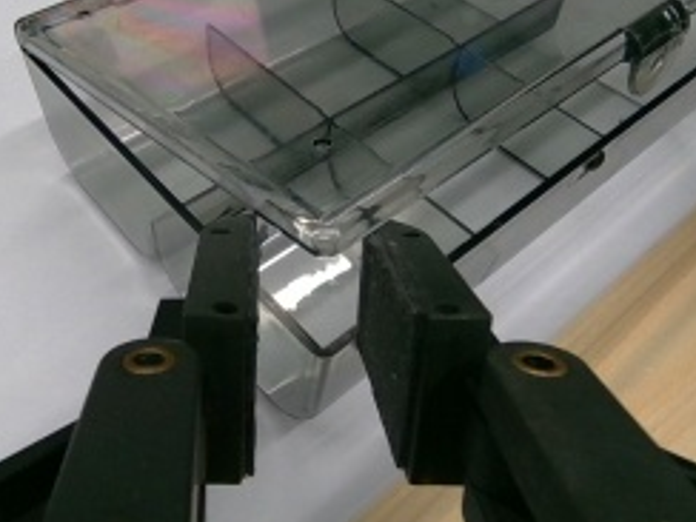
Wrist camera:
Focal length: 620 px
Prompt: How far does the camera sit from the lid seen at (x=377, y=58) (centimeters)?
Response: 23.8 cm or so.

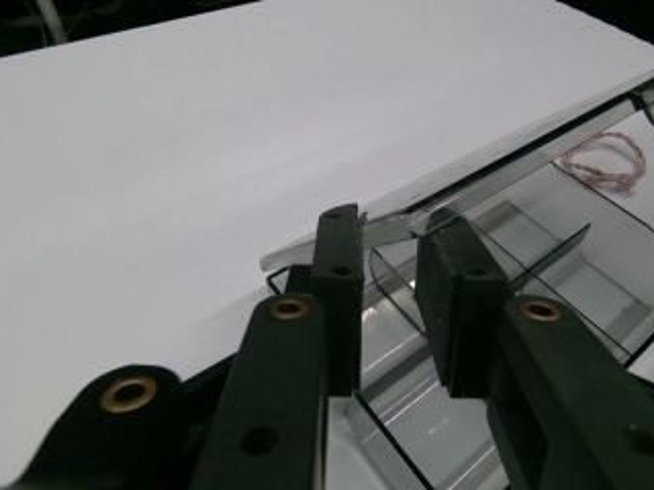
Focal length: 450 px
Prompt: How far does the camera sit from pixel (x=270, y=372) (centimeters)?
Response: 5.4 cm or so.

